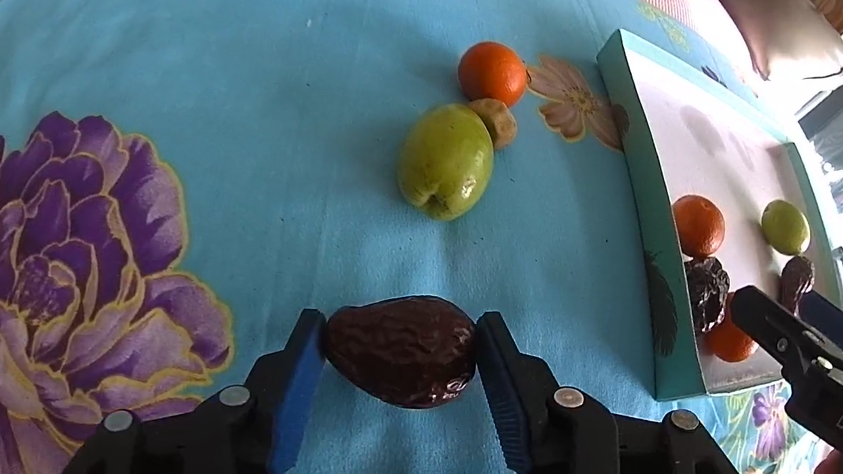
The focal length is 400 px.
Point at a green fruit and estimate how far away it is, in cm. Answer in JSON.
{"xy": [446, 155], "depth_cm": 14.1}
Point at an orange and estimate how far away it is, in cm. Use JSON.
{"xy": [493, 71], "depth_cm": 17.9}
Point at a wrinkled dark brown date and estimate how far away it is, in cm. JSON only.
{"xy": [406, 351], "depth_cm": 10.1}
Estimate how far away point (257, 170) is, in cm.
15.2
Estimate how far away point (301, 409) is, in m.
0.083
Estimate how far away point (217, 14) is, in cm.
18.6
